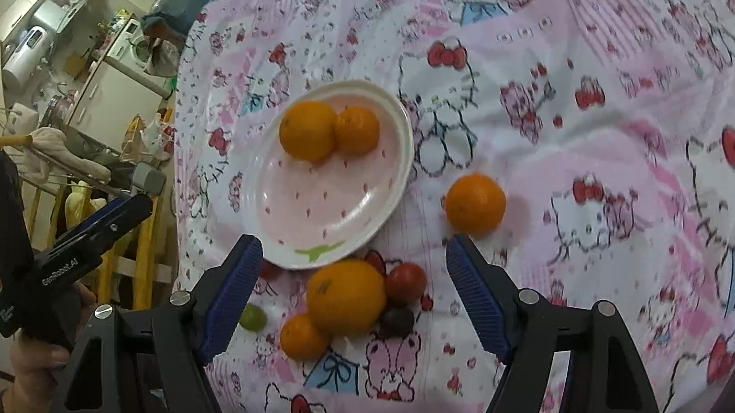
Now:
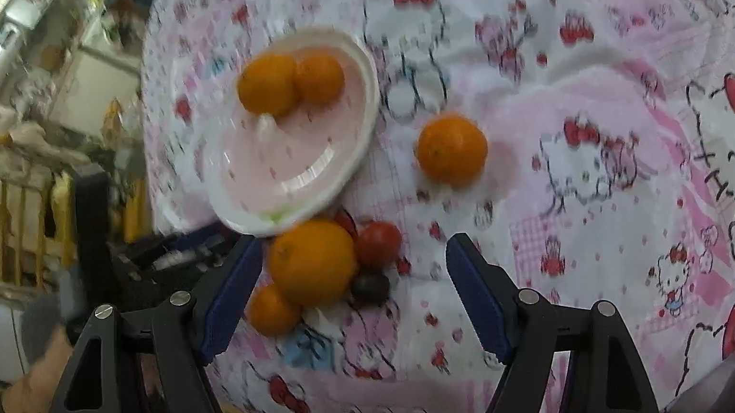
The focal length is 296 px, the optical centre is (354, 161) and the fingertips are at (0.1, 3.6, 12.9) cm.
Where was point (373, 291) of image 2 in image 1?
[399, 323]
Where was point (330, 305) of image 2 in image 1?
[358, 335]
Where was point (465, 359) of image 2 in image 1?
[476, 383]
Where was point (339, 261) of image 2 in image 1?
[368, 296]
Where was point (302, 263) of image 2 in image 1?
[334, 297]
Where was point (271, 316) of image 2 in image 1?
[300, 342]
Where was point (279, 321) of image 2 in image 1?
[308, 347]
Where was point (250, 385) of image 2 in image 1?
[271, 404]
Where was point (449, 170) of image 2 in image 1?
[472, 222]
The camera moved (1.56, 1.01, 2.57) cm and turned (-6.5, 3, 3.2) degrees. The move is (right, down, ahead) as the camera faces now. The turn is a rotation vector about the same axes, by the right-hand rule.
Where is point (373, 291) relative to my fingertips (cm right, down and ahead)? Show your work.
Match in image 1: (399, 323)
Lens distortion: too large to triangulate
Depth: about 17.4 cm
Right of the camera: about 1.2 cm
Down from the camera: about 8.2 cm
Offset = (right, down, depth) - fingertips = (1.2, 8.2, 17.4) - (0.1, 3.6, 12.9) = (1.1, 4.6, 4.5) cm
Between the fingers? no
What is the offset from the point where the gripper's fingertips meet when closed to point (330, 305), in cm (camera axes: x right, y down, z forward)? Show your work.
Match in image 1: (358, 335)
Lens distortion: too large to triangulate
Depth: about 19.4 cm
Right of the camera: about -1.7 cm
Down from the camera: about 10.3 cm
Offset = (right, down, depth) - fingertips = (-1.7, 10.3, 19.4) - (0.1, 3.6, 12.9) = (-1.8, 6.7, 6.5) cm
Between the fingers? no
